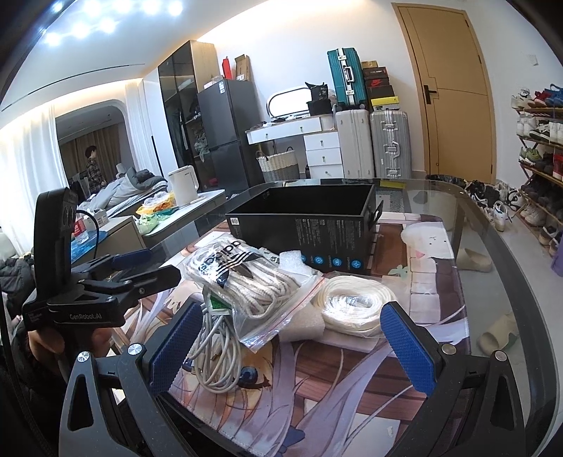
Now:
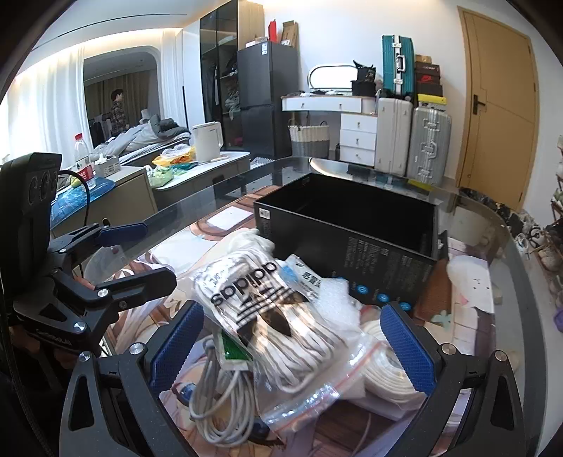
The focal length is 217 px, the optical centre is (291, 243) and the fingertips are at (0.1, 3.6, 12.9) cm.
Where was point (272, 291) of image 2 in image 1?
[238, 256]
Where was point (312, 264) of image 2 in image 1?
[277, 251]
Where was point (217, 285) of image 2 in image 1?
[202, 260]
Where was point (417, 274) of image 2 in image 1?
[353, 232]
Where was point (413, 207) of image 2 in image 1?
[354, 190]
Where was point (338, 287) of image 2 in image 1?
[293, 256]
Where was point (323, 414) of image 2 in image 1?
[299, 354]
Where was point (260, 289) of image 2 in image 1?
[230, 256]
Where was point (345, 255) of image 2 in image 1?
[297, 234]
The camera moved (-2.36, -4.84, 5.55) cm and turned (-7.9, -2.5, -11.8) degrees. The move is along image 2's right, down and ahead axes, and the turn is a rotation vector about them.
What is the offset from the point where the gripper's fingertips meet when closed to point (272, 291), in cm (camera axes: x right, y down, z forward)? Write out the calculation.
Match in image 1: (238, 256)
Lens distortion: small
With the camera's turn undone = (238, 256) rotated by (7.9, 2.5, 11.8) degrees = (249, 216)
Shift in y = 216 - 291 = -75 px
Pixels from centre = 216 - 243 = -27 px
Depth = (focal length * move down - pixels from centre * move ahead) / shift = (217 * (-4.84) - (-27) * 5.55) / (-75) = (-1050.28 - (-149.85)) / (-75) = -900.43 / (-75) = 12.0 cm
Right of the camera = (x - centre x) * depth / focal length = (272 - 291) * 12.0 / 217 = -1.1 cm
Down from the camera = (y - centre y) * depth / focal length = (291 - 243) * 12.0 / 217 = 2.7 cm
From the fingertips = (right, down, depth) - fingertips = (-1.1, 2.7, 12.0) - (0.1, 3.6, 12.9) = (-1.2, -0.9, -0.9) cm
Would closing now pinch that exact spot? maybe
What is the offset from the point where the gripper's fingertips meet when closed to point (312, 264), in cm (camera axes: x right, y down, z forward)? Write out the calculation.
Match in image 1: (277, 251)
Lens distortion: small
With the camera's turn undone = (277, 251) rotated by (7.9, 2.5, 11.8) degrees = (288, 219)
Shift in y = 219 - 264 = -45 px
Pixels from centre = 219 - 243 = -24 px
Depth = (focal length * move down - pixels from centre * move ahead) / shift = (217 * (-4.84) - (-24) * 5.55) / (-45) = (-1050.28 - (-133.2)) / (-45) = -917.08 / (-45) = 20.4 cm
Right of the camera = (x - centre x) * depth / focal length = (312 - 291) * 20.4 / 217 = 2.0 cm
Down from the camera = (y - centre y) * depth / focal length = (264 - 243) * 20.4 / 217 = 2.0 cm
From the fingertips = (right, down, depth) - fingertips = (2.0, 2.0, 20.4) - (0.1, 3.6, 12.9) = (1.9, -1.6, 7.5) cm
Would closing now pinch that exact spot? no
